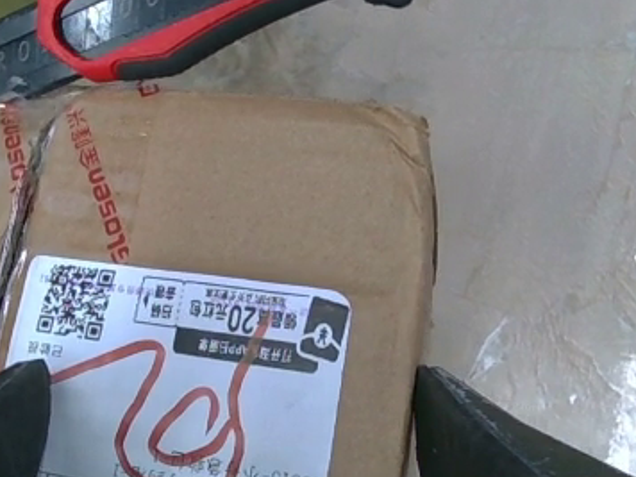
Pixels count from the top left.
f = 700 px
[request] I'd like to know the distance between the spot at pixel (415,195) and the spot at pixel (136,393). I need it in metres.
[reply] about 0.071m
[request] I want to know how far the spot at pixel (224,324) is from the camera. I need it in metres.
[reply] about 0.142m
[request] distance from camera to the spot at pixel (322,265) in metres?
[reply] about 0.143m
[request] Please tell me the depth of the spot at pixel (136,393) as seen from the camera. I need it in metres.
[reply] about 0.139m
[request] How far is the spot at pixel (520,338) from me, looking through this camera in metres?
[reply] about 0.318m
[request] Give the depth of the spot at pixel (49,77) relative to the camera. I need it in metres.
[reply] about 0.164m
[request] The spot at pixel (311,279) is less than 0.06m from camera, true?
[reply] no
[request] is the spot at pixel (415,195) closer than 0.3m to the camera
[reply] yes
